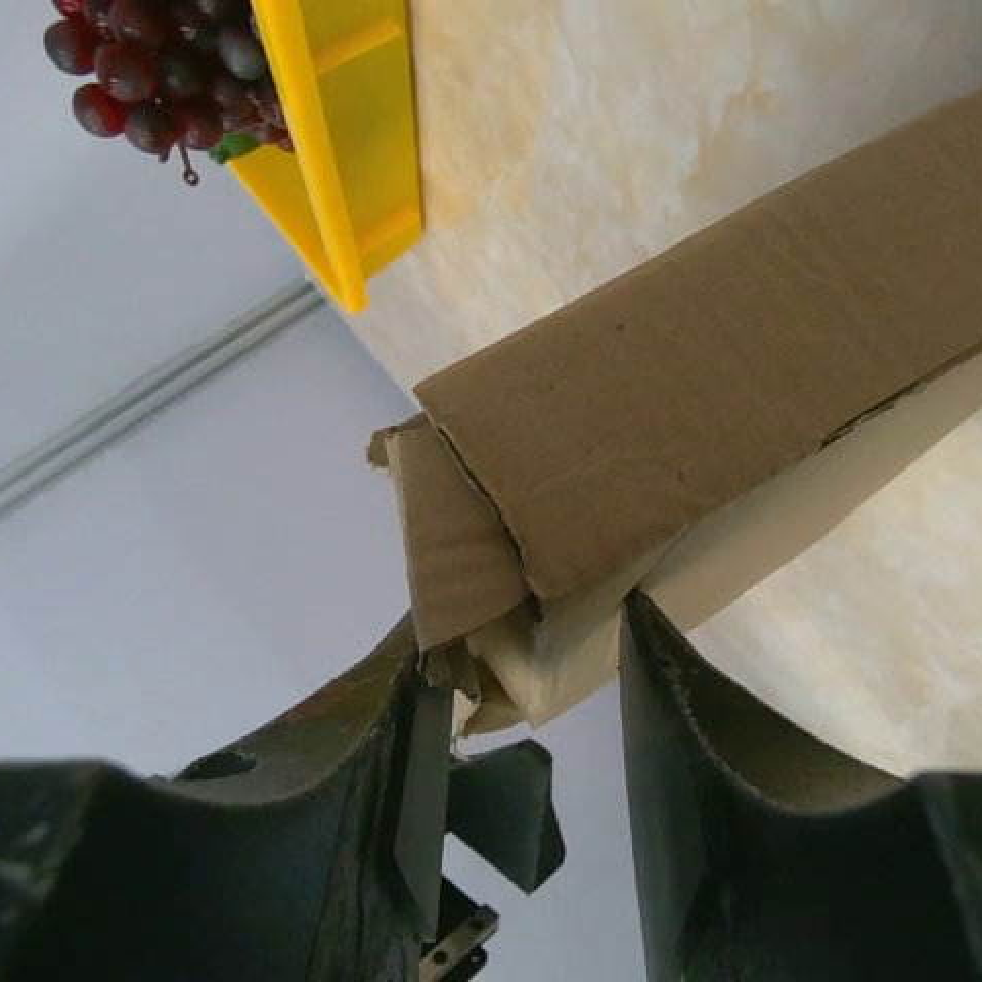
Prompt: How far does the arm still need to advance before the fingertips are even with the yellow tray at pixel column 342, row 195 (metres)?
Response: 0.249 m forward.

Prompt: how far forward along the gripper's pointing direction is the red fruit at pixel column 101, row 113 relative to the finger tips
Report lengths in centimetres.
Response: 24.2 cm more.

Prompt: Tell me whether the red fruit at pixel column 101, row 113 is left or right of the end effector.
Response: Pretty sure it's left.

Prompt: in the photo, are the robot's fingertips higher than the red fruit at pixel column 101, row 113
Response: No.

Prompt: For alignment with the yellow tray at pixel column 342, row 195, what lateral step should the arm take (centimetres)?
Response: Just about 9.5 cm to the left.

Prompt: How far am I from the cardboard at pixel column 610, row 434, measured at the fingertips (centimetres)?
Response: The gap is 5.6 cm.

